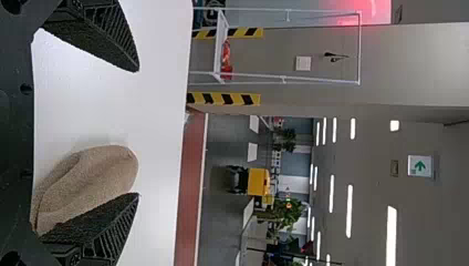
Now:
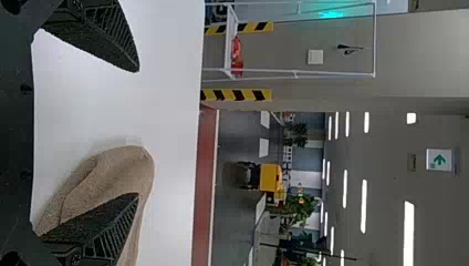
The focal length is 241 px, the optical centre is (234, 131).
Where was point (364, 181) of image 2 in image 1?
[350, 186]
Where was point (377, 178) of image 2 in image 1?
[362, 184]
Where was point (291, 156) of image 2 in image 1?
[279, 161]
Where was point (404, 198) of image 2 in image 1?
[387, 203]
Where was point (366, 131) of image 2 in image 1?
[352, 137]
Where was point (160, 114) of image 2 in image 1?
[145, 115]
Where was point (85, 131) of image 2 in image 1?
[67, 128]
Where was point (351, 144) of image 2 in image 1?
[337, 150]
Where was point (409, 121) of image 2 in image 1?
[393, 128]
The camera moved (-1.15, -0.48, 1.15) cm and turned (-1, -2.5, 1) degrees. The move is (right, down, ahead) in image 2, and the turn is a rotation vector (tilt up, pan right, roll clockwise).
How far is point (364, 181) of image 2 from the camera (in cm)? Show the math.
Same point in image 1: (350, 186)
Lens distortion: small
Without the rotation = (350, 186) rotated by (1, 2.5, -1) degrees = (364, 181)
Disparity in x = 364 − 364 = 0 px, too small to triangulate
Depth by eye ≈ 596.6 cm
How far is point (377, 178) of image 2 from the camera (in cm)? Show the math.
Same point in image 1: (362, 184)
Lens distortion: small
Without the rotation = (362, 184) rotated by (1, 2.5, -1) degrees = (376, 178)
Disparity in x = 376 − 377 = -1 px, too small to triangulate
Depth by eye ≈ 504.5 cm
